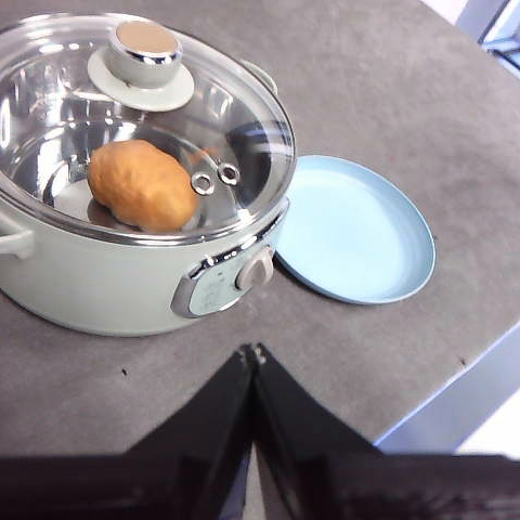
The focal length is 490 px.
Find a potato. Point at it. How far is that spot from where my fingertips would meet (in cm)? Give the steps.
Where the fingertips would meet: at (251, 359), depth ≈ 13.3 cm
Potato: at (137, 179), depth ≈ 36.6 cm
Ahead = object depth − fingertip depth = 36.6 − 13.3 = 23.3 cm
Right of the fingertips ≈ -8.5 cm
Down from the fingertips ≈ -8.7 cm
Total distance = √(ahead² + right² + down²) = √(23.3² + (-8.5)² + (-8.7)²) = 26.3 cm
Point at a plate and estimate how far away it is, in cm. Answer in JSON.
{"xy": [355, 243], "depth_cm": 53.0}
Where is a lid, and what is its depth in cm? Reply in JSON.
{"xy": [30, 116], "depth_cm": 37.2}
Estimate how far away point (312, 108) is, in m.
0.667
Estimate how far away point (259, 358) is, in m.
0.122
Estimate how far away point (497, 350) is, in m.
0.496
